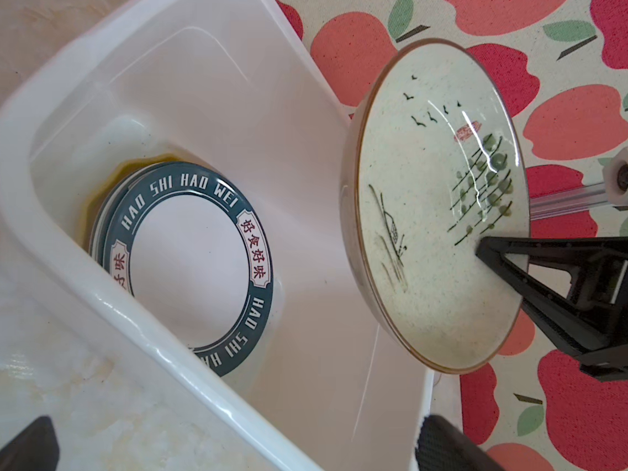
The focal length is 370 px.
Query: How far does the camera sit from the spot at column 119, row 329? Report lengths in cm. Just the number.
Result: 13.8
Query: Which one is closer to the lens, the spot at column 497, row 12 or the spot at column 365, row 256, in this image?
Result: spot at column 365, row 256
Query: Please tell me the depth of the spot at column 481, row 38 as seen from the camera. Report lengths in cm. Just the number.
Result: 58.0
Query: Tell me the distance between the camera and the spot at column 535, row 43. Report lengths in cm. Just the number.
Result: 58.9
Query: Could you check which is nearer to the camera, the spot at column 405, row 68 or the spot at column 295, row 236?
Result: spot at column 405, row 68
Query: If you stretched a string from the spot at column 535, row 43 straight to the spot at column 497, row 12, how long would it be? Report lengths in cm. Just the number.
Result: 8.4
